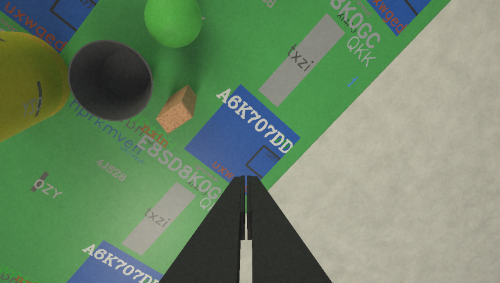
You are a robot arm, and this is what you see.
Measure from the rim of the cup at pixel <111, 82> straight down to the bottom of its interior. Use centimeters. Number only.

4.2

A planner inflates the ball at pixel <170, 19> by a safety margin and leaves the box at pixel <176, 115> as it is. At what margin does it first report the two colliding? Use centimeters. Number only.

3.0

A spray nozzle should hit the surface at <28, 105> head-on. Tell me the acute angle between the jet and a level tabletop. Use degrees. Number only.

0

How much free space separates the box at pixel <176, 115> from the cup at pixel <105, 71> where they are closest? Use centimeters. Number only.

1.0

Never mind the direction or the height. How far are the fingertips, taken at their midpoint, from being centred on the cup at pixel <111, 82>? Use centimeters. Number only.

8.6

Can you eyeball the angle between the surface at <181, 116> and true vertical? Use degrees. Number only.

90

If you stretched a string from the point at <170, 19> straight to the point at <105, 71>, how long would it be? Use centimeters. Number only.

7.7

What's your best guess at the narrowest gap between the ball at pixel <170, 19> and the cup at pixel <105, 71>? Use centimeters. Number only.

1.5

